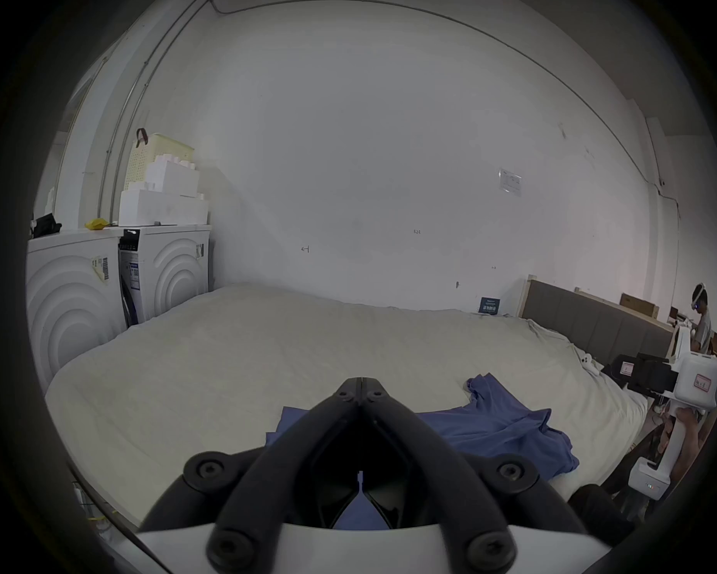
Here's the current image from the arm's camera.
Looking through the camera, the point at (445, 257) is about 131.3 cm away.
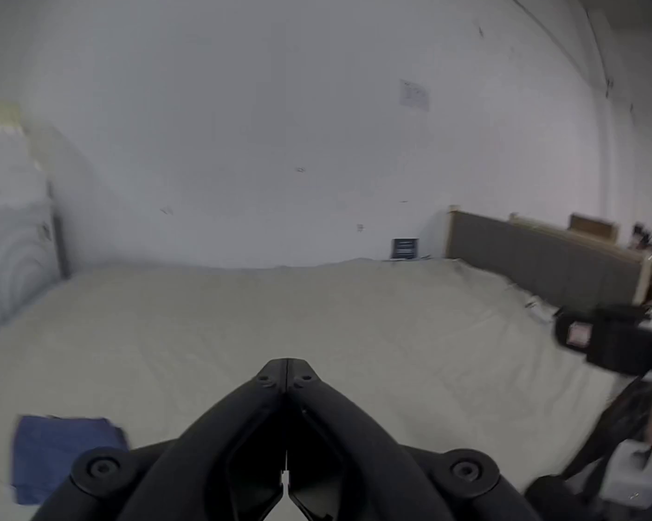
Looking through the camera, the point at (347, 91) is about 117.7 cm away.
